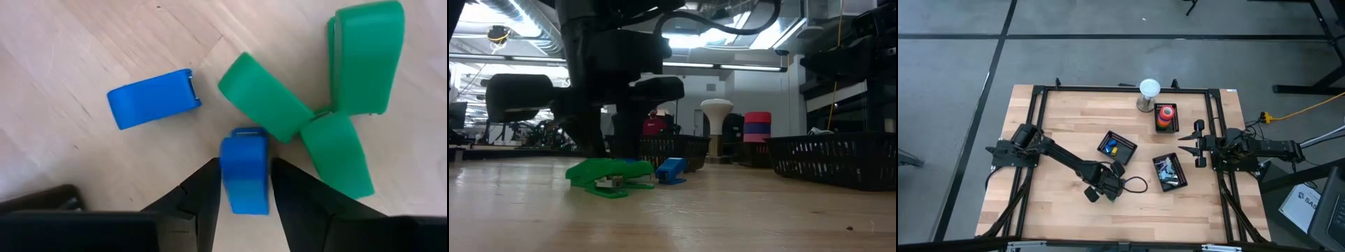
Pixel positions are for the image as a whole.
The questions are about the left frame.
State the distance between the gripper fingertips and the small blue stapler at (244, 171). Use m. 0.020 metres
